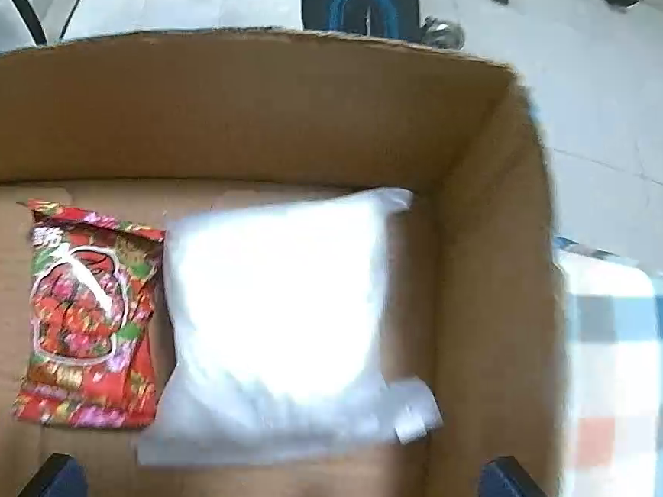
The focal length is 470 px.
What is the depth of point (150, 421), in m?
0.19
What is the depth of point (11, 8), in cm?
52.9
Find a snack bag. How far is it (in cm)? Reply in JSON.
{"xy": [91, 314], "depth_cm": 19.4}
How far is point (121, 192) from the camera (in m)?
0.21
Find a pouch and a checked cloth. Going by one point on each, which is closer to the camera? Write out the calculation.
Pouch: at (286, 333), depth ≈ 17.6 cm
Checked cloth: at (622, 371), depth ≈ 20.8 cm
Depths: 17.6 < 20.8
Answer: pouch
